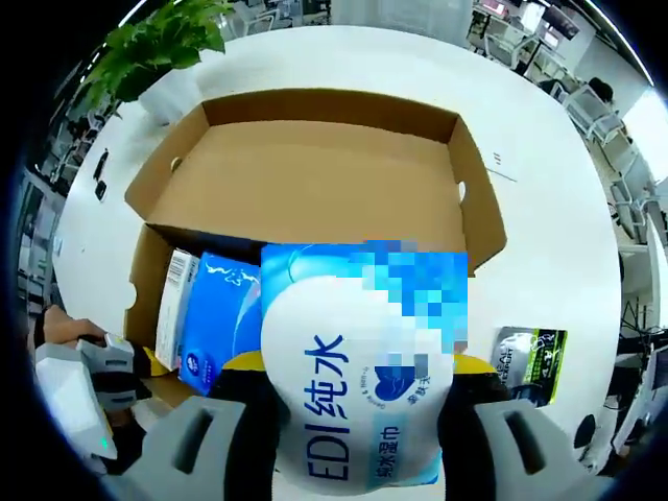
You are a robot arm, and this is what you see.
Looking at this photo, would you say the surface at column 402, row 368 is nearer to the camera than the surface at column 212, row 296? Answer: yes
Camera-to-surface at column 376, row 171 range? Answer in inches. Use a full sentence. Answer: Judging by eye, the surface at column 376, row 171 is 6.6 inches from the camera.
please estimate depth for the surface at column 391, row 288
Answer in inches. Use a full sentence. Answer: The image puts the surface at column 391, row 288 at a depth of 3.0 inches.
depth of the surface at column 198, row 375
Answer in inches. Use a full sentence. Answer: The camera sees the surface at column 198, row 375 at a depth of 5.3 inches.
